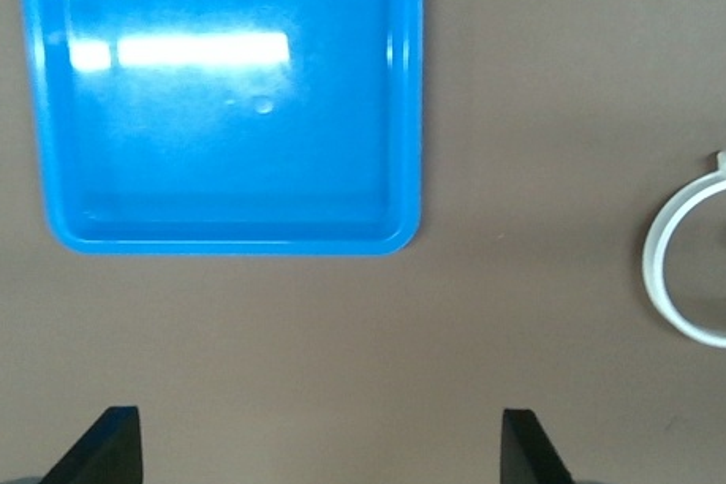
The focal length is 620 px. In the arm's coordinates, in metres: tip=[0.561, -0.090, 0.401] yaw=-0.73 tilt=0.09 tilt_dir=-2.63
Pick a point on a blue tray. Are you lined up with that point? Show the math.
Blue tray: pixel (225, 86)
Going straight down, the gripper lands at: (360, 203)
Offset right in the image ~ -0.119 m
Offset up in the image ~ 0.107 m
Image right, in the arm's axes = (cos(yaw), sin(yaw)) = (cos(-0.73), sin(-0.73)) = (0.745, -0.667)
Image up, in the arm's axes = (-sin(yaw), cos(yaw)) = (0.667, 0.745)
Move = offset right * image right + offset up * image up = -0.119 * (0.745, -0.667) + 0.107 * (0.667, 0.745) = (-0.017, 0.159) m
Target = tip + move = (0.561, -0.090) + (-0.017, 0.159) = (0.544, 0.069) m
Distance to move = sqrt((-0.017)**2 + 0.159**2) = 0.160 m
Lined up (within 0.02 m)? 0.160 >= 0.02, so no
